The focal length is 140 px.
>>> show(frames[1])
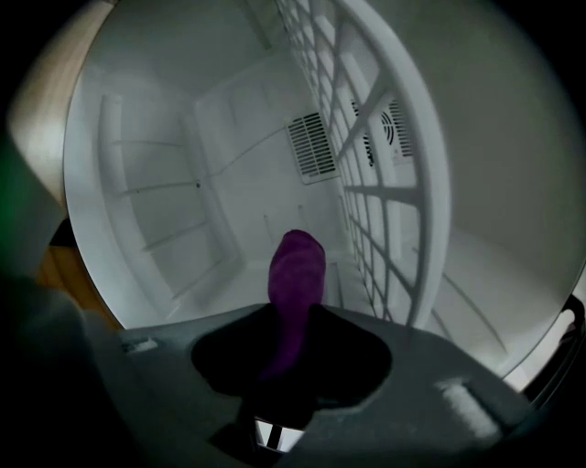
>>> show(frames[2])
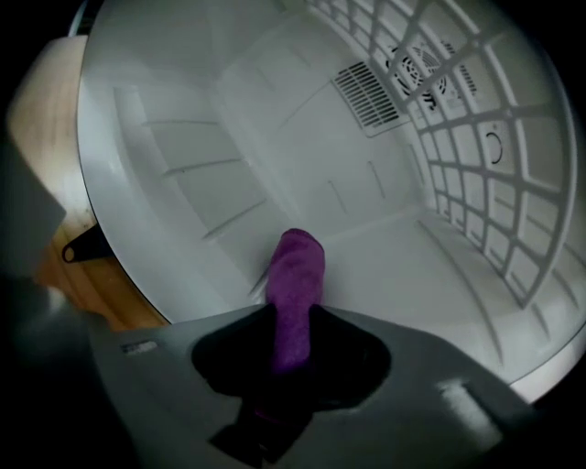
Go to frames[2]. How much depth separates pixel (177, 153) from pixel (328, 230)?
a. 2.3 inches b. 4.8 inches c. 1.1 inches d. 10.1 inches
b. 4.8 inches

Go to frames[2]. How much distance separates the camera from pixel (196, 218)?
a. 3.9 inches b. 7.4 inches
a. 3.9 inches

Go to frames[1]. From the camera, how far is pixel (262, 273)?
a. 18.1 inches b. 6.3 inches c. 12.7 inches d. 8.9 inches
d. 8.9 inches

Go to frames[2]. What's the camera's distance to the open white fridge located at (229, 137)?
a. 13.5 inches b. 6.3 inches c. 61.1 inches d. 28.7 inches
b. 6.3 inches

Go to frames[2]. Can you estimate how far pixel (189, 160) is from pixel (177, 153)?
0.6 inches

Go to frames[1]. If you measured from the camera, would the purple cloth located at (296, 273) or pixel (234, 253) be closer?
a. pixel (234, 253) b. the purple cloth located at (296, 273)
b. the purple cloth located at (296, 273)

